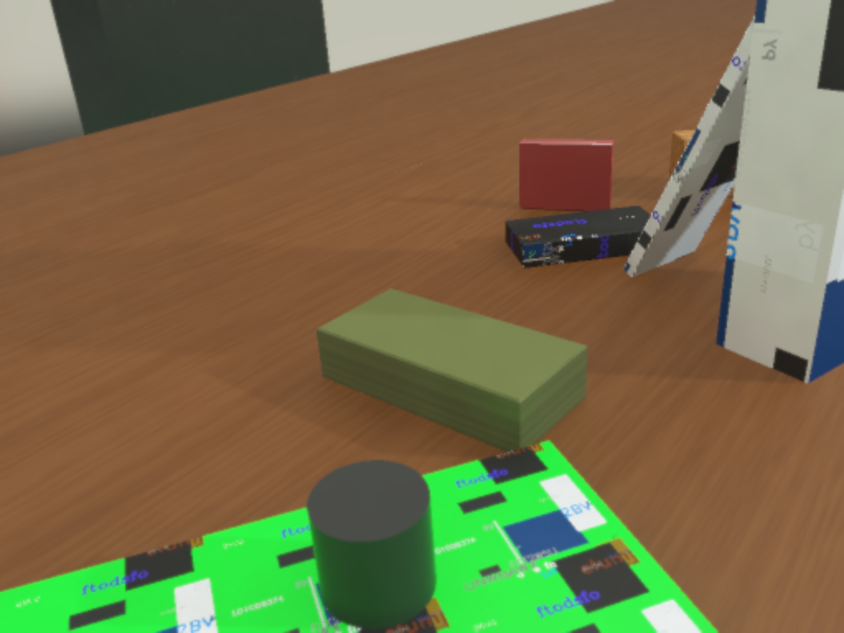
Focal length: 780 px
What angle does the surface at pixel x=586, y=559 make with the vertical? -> 90°
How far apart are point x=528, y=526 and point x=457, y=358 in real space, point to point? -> 75 millimeters
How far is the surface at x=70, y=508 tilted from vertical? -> 90°
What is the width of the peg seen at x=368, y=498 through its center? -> 31 millimeters
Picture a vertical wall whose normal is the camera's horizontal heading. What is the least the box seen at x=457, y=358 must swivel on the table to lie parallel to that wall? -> 39°
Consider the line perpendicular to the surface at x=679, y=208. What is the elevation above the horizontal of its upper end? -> 25°
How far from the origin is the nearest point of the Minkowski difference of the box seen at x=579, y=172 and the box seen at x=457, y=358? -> 173 millimeters
